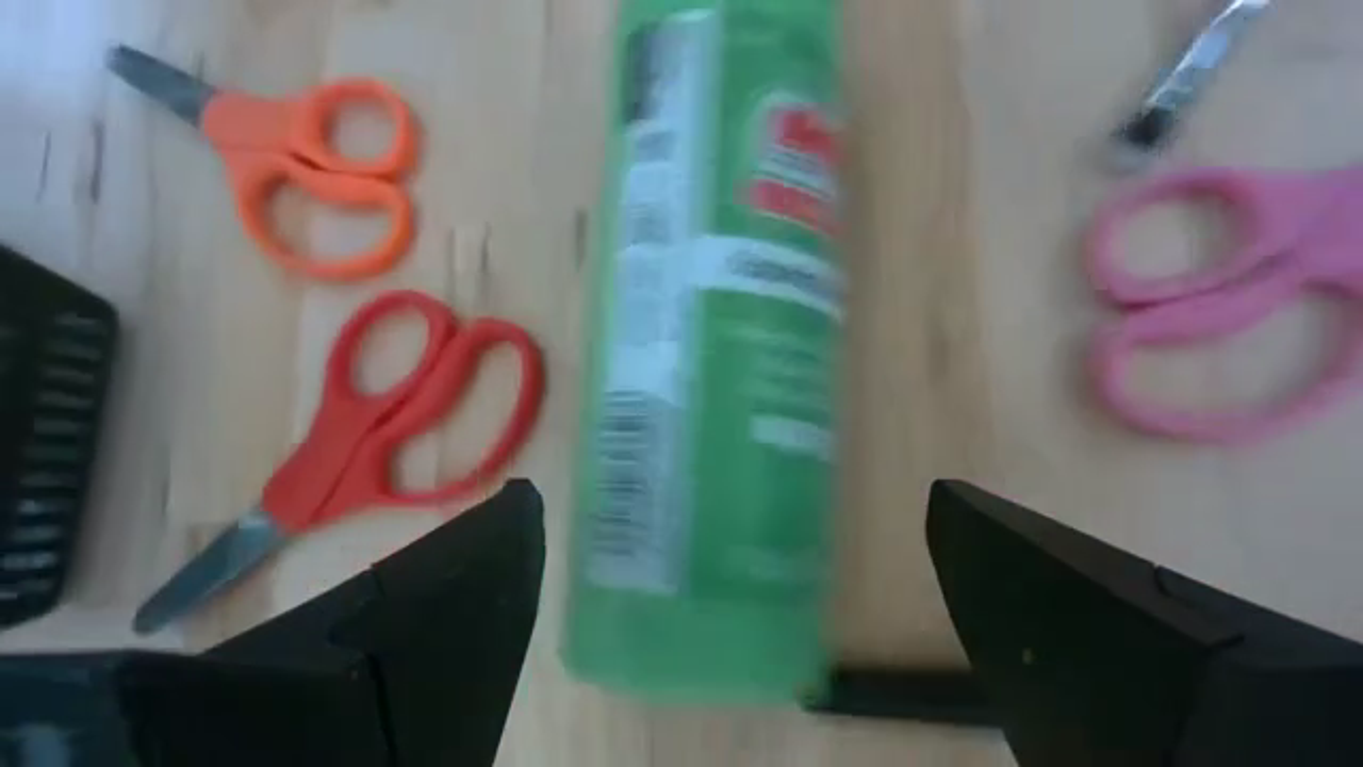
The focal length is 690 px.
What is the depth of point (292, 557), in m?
0.176
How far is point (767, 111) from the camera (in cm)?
12.4
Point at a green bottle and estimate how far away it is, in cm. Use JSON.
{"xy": [703, 499], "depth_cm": 11.1}
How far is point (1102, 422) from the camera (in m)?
0.143
